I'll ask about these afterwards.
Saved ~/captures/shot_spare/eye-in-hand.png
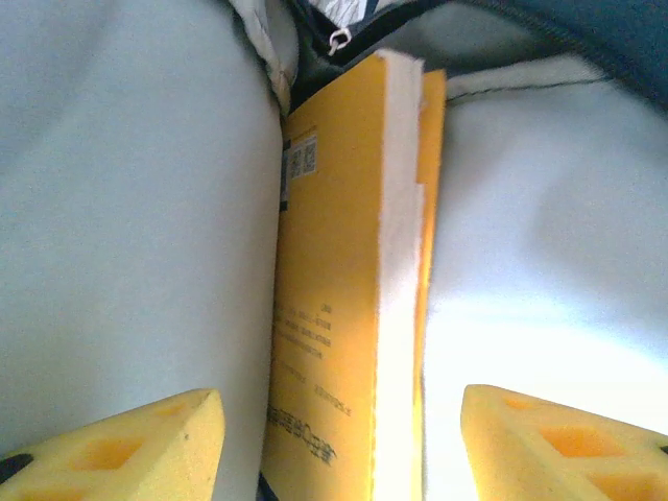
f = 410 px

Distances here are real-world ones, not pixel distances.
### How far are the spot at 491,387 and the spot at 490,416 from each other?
0.010 meters

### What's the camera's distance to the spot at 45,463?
0.062 meters

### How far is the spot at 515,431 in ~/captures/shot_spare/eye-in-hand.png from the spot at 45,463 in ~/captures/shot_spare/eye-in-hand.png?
0.075 meters

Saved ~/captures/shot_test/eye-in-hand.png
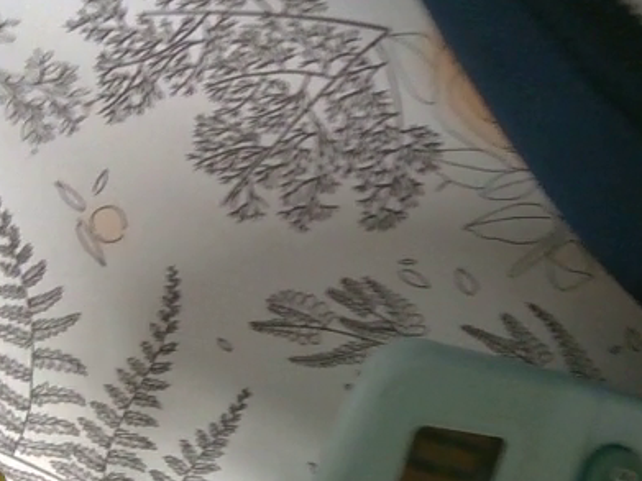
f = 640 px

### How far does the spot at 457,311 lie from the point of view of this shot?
0.126 meters

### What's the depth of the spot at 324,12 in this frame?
0.129 meters

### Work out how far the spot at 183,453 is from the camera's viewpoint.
0.126 meters

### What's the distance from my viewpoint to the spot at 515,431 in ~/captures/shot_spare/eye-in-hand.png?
0.069 meters

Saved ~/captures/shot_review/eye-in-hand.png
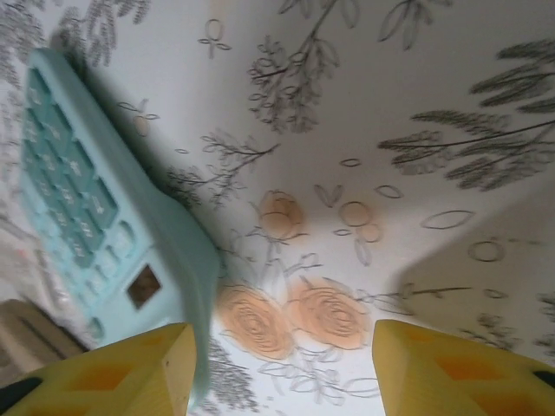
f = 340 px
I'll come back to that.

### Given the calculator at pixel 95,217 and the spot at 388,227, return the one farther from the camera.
the calculator at pixel 95,217

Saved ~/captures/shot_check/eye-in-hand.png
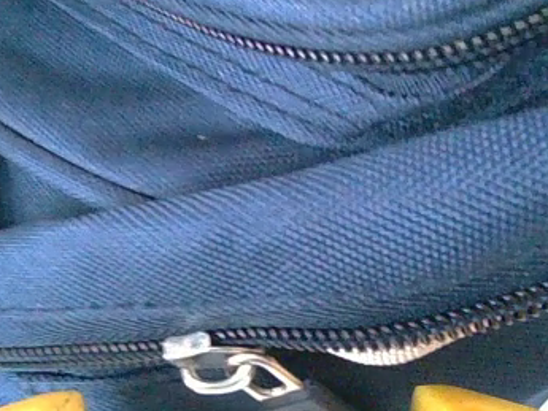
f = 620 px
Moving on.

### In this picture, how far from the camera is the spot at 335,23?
0.080 meters

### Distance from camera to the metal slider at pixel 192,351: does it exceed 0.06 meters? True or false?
true

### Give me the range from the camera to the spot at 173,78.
0.096 meters

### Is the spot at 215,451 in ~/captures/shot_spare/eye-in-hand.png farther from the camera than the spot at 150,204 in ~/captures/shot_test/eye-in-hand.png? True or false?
false

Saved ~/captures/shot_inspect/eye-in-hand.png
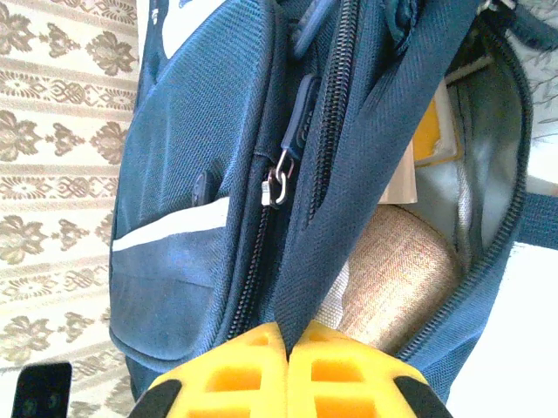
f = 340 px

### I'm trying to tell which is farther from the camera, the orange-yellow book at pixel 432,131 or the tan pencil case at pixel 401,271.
the orange-yellow book

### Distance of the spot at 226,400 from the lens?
0.058 meters

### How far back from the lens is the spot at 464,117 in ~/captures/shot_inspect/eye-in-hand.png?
0.168 meters

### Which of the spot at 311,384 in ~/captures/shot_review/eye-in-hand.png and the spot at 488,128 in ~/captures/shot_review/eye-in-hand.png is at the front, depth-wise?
the spot at 488,128 in ~/captures/shot_review/eye-in-hand.png

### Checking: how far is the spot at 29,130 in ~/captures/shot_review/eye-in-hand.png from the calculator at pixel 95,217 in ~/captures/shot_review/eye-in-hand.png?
0.050 meters

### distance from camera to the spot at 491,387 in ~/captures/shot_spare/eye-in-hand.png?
0.087 meters

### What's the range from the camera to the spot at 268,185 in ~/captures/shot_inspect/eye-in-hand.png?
0.112 meters

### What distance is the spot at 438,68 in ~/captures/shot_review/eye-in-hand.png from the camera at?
0.068 meters

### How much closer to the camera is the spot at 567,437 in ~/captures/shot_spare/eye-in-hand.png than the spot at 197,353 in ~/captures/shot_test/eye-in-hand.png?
0.056 meters

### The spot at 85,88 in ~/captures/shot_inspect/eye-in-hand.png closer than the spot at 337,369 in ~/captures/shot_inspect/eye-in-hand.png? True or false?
false

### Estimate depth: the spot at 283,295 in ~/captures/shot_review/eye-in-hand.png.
0.124 meters

